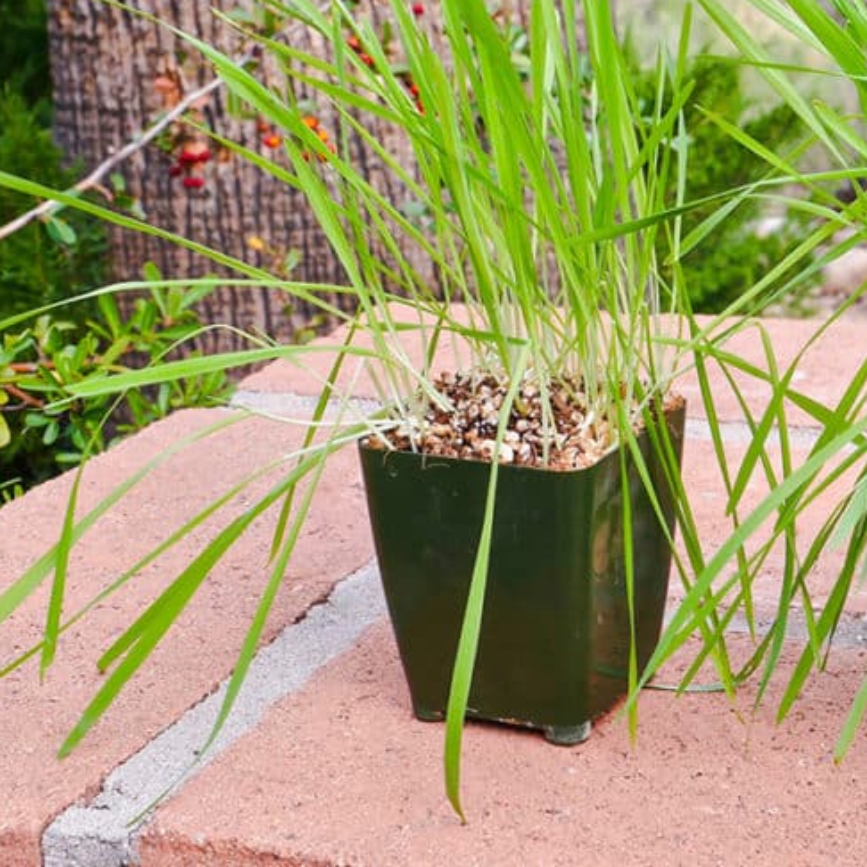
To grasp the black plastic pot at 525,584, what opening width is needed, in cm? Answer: 9.0
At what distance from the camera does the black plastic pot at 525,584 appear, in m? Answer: 0.854
